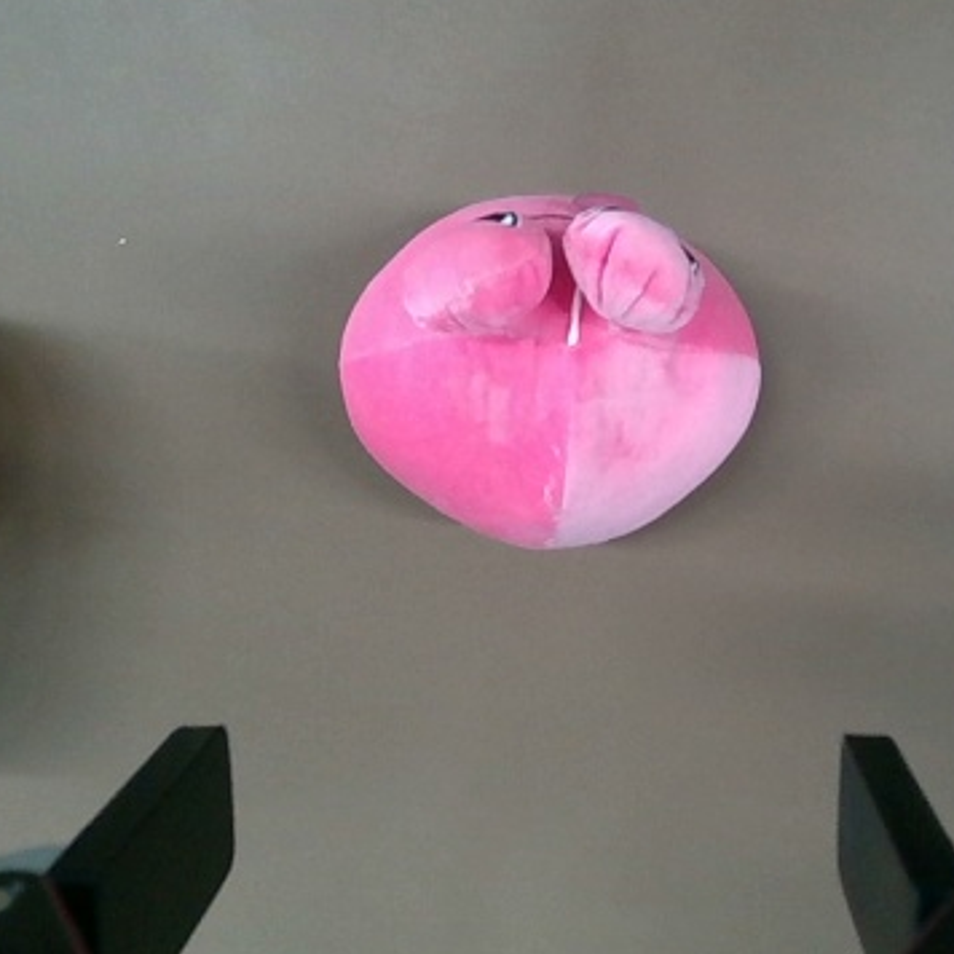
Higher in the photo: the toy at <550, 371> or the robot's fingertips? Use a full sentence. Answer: The toy at <550, 371> is higher in the photo.
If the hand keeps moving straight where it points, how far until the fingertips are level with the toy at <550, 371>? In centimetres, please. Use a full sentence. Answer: The toy at <550, 371> lies ahead of the gripper tips, along the gripper axis, by 25.8 centimetres.
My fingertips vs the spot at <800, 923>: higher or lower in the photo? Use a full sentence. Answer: In the photo, the fingertips appear higher than the spot at <800, 923>.
